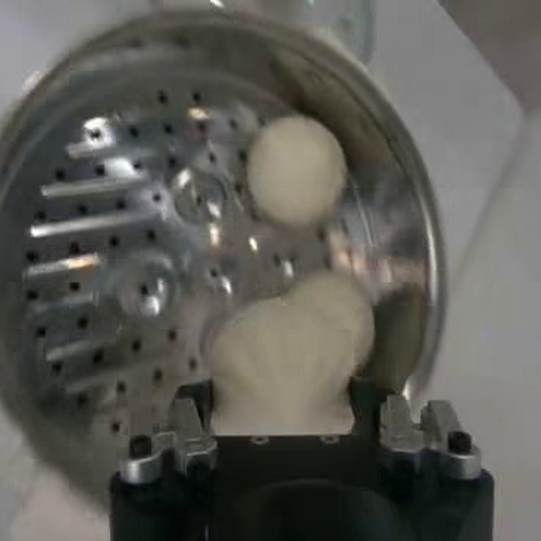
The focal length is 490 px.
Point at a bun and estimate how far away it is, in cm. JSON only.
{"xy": [297, 166], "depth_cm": 31.9}
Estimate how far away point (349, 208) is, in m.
0.382
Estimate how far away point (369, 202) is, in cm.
37.6
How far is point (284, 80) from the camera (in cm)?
33.4
